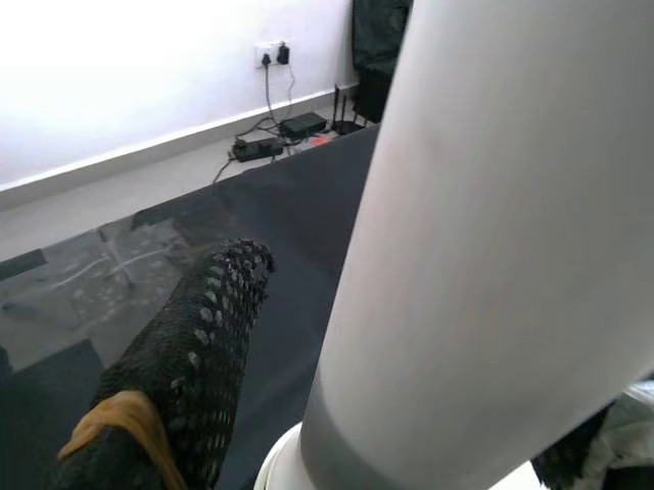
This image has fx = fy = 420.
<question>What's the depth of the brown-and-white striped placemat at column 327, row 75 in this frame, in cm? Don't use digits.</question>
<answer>Not visible.</answer>
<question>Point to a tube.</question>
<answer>column 480, row 235</answer>
